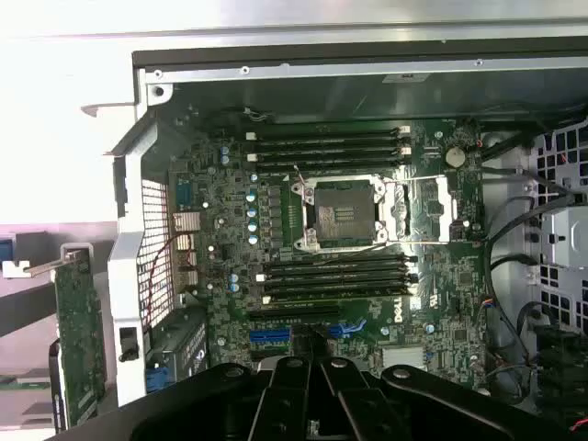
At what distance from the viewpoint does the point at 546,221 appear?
0.292 meters

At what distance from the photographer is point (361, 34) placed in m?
0.208

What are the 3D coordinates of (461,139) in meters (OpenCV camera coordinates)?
(0.169, -0.086, 0.361)

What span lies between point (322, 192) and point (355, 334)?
0.147m

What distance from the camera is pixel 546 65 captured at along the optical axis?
21.4 centimetres

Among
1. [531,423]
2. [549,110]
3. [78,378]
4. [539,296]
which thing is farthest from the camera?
[539,296]

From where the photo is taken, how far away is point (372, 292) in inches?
14.22

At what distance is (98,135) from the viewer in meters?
0.208

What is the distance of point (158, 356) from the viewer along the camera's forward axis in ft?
0.817

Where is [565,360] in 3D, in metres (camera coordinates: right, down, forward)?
(0.227, 0.113, 0.299)

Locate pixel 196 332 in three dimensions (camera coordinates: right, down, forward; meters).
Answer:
(-0.085, 0.094, 0.314)

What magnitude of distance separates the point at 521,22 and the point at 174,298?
0.321m

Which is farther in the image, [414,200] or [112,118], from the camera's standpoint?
[414,200]

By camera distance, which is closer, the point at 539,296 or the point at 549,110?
the point at 549,110

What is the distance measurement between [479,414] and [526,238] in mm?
368

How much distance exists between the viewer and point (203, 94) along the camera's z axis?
0.772ft

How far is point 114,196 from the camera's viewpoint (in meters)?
0.221

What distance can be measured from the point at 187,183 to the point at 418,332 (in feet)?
0.899

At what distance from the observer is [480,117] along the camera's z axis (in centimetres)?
35.5

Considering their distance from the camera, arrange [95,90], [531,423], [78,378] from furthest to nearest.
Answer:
[78,378]
[95,90]
[531,423]

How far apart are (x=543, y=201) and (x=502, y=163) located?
0.183ft

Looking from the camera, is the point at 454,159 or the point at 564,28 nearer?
the point at 564,28

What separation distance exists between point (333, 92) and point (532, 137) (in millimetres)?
245
